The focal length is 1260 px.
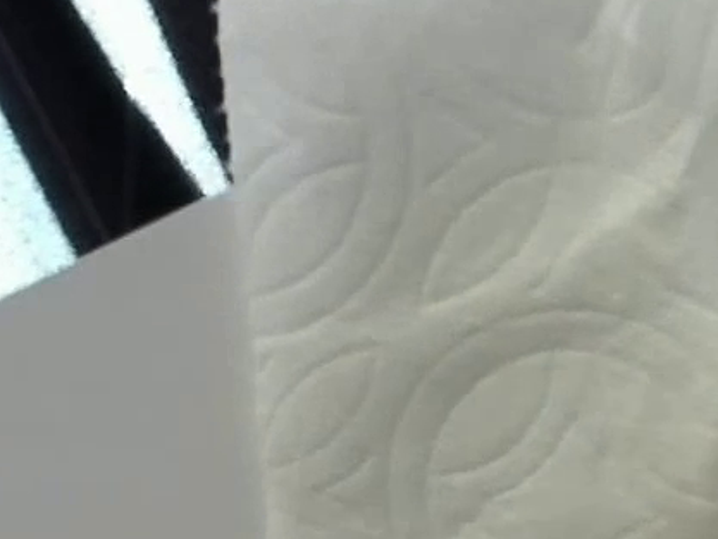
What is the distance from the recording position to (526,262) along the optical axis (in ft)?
0.54

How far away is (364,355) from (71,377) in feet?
0.19

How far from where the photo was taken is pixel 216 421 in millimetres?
200

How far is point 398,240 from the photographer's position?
16.7 centimetres

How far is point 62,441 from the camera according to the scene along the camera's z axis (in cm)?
20.8

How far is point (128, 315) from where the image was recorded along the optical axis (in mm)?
202

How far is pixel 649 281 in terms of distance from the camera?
159 millimetres

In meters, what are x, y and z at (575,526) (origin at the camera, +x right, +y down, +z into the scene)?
(0.028, 0.034, 0.163)

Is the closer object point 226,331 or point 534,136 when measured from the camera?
point 534,136

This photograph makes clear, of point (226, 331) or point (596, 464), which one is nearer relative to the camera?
point (596, 464)

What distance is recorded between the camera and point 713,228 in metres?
0.15

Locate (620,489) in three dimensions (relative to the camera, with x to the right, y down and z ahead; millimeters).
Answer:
(34, 29, 161)

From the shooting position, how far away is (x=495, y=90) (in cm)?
16.5

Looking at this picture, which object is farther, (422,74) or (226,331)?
(226,331)

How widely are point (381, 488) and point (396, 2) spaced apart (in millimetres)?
63

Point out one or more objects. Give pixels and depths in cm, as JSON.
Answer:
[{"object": "white napkin", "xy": [522, 262], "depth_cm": 16.4}]
